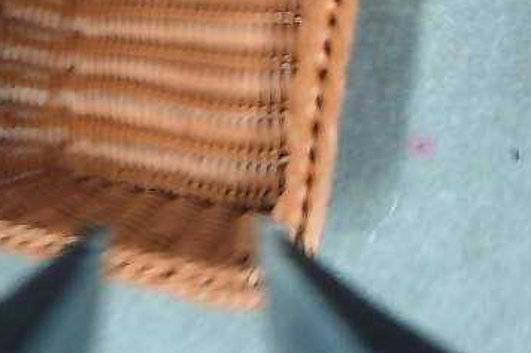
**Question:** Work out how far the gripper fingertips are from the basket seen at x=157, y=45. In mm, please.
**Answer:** About 214 mm

